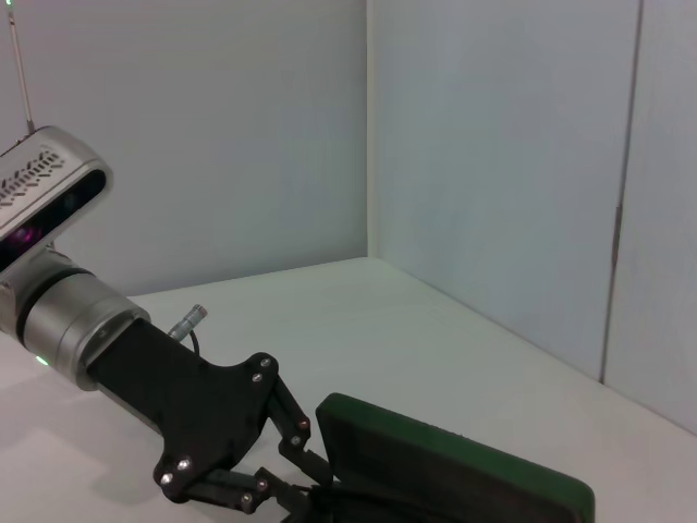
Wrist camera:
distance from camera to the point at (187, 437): 30.9 cm
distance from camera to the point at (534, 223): 58.3 cm
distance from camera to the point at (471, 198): 65.6 cm
